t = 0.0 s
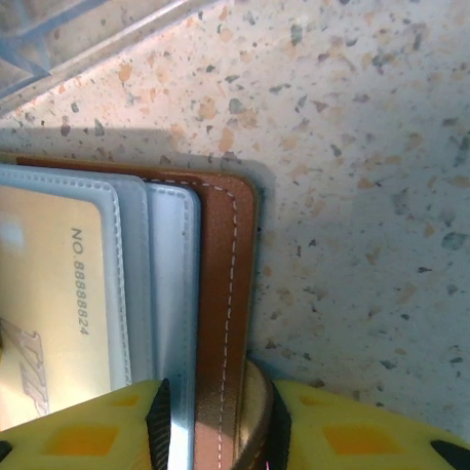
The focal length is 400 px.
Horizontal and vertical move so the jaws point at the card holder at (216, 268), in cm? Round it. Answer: 0 left; 3 up
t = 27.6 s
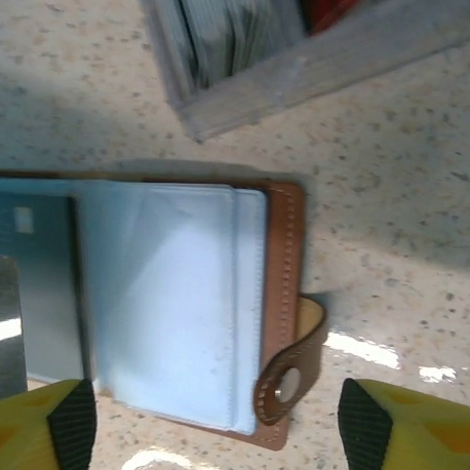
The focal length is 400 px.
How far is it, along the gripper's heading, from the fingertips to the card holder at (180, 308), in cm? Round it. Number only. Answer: 6
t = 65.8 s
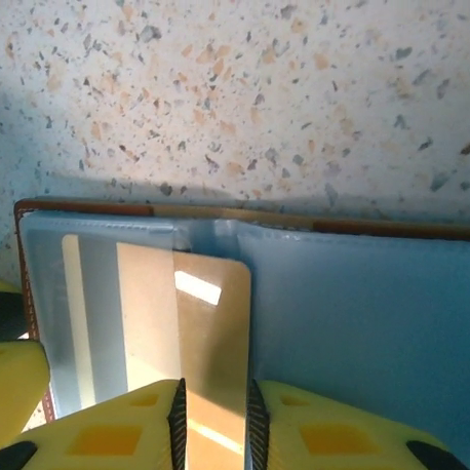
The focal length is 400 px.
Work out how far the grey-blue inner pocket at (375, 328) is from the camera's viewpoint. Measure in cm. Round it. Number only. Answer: 8
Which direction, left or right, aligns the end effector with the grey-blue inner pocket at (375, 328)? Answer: right
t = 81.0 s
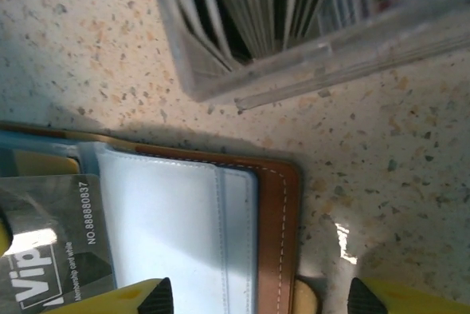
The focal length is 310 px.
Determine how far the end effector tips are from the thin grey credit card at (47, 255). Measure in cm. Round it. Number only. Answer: 9
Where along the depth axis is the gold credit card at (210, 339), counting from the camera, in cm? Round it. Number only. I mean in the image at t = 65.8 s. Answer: 9
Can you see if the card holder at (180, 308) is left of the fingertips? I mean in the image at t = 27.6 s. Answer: yes
